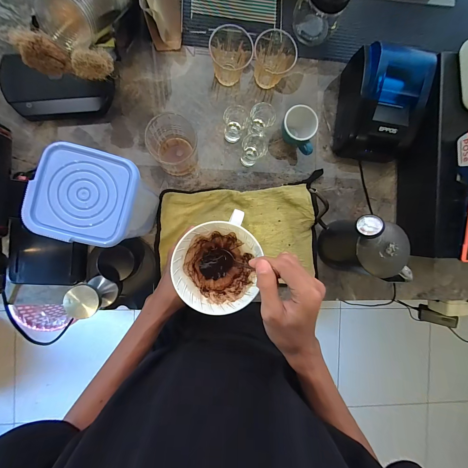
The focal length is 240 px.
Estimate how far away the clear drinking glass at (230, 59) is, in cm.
44.1
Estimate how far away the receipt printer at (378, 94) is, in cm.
45.5
